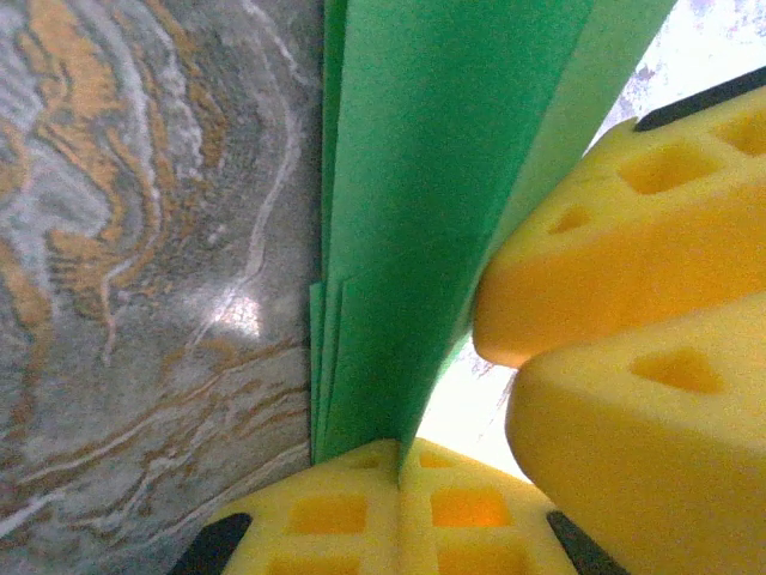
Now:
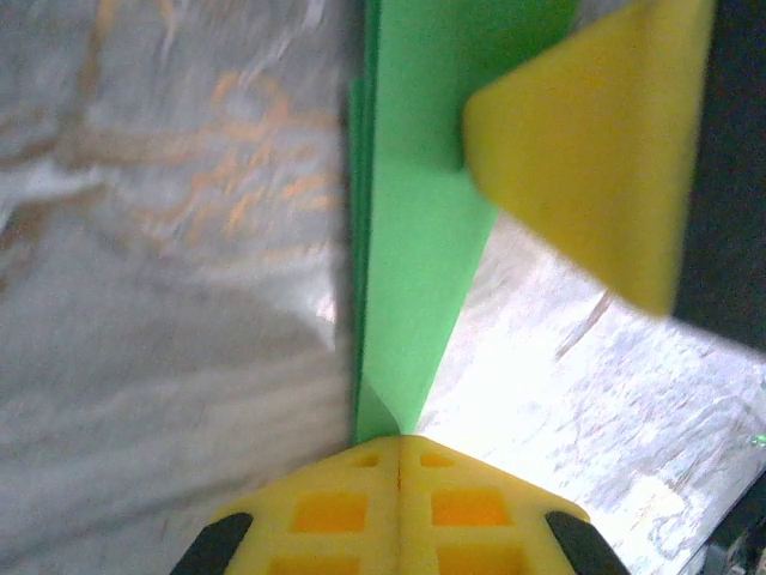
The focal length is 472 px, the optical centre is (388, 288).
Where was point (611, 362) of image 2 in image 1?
hidden
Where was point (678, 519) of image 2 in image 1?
hidden
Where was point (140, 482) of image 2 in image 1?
out of view
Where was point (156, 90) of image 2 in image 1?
[100, 394]
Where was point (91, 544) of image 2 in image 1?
out of view
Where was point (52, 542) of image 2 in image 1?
out of view
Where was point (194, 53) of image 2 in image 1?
[138, 343]
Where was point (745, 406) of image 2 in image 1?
hidden
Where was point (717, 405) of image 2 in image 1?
hidden
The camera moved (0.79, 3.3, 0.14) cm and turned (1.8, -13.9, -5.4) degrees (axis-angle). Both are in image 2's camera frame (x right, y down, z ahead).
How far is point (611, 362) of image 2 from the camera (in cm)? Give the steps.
In image 1: hidden, so can't triangulate
Depth by eye ≈ 13.5 cm
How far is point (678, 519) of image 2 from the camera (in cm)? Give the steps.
In image 1: hidden, so can't triangulate
Depth by eye ≈ 22.3 cm
